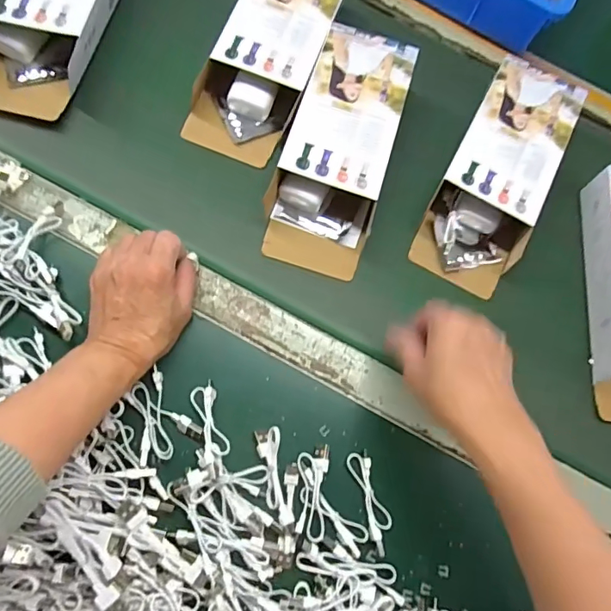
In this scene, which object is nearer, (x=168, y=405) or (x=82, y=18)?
(x=168, y=405)

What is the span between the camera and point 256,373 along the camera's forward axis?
41.7cm

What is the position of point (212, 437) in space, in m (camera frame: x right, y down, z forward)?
(-0.074, 0.104, 0.377)

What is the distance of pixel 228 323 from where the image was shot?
0.433 metres

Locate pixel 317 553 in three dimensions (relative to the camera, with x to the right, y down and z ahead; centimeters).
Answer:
(1.0, 19.1, 36.8)

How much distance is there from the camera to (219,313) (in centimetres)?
43.5

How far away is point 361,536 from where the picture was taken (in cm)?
38.4

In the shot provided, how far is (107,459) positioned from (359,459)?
0.201 metres

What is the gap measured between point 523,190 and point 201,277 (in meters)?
0.321

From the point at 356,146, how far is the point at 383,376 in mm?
218

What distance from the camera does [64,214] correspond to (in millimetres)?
437

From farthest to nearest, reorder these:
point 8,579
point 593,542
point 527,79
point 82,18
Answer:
point 527,79
point 82,18
point 8,579
point 593,542

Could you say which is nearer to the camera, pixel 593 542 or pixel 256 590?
pixel 593 542

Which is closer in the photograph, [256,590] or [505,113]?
[256,590]

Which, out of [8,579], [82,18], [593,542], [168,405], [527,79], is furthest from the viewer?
[527,79]

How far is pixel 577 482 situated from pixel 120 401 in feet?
1.328

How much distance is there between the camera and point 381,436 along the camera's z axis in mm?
415

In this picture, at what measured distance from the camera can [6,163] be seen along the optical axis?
448 millimetres

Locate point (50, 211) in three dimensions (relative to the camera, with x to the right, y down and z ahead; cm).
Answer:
(-22.8, -8.4, 42.7)

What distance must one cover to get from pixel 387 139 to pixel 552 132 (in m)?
0.178

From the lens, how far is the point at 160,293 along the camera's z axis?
37.7cm

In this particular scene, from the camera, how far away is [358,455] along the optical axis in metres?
0.401

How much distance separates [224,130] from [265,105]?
0.050 m
